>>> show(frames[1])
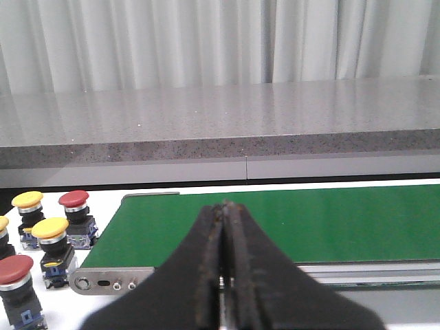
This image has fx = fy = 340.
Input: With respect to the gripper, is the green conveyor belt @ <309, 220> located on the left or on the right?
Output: right
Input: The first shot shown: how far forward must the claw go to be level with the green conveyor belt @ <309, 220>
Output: 9.1 inches forward.
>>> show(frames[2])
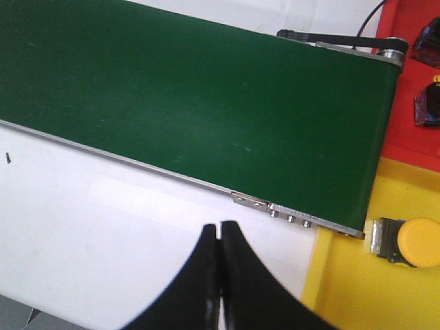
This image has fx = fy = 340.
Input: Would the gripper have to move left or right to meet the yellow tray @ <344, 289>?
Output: right
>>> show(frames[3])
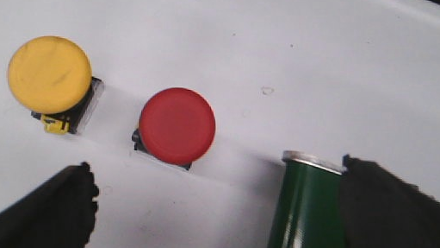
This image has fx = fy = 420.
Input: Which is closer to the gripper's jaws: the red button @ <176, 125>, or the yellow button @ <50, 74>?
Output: The red button, it's closer.
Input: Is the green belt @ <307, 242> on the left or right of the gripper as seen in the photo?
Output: Pretty sure it's right.
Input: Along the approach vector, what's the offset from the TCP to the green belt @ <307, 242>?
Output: 3.1 inches along the approach axis.
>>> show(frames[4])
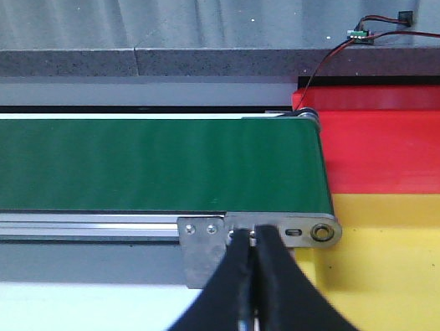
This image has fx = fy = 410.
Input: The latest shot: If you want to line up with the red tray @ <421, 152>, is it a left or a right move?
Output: Easy: right.
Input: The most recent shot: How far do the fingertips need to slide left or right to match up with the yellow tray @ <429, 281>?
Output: Maybe 5.1 inches to the right.
